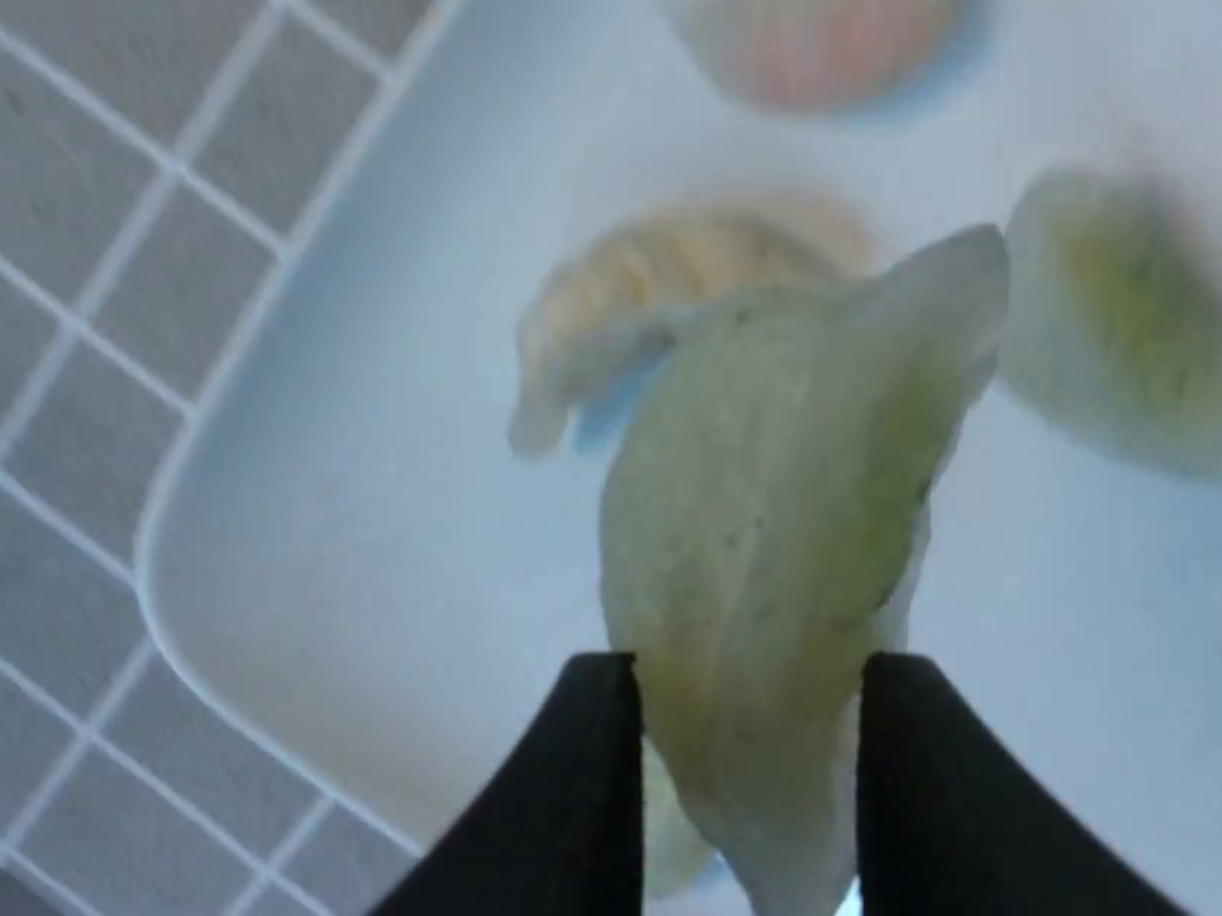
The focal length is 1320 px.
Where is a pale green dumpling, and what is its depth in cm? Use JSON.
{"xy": [1127, 362], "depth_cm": 20.0}
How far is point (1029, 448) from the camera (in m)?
0.210
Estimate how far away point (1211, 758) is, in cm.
21.7
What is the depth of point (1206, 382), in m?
0.201
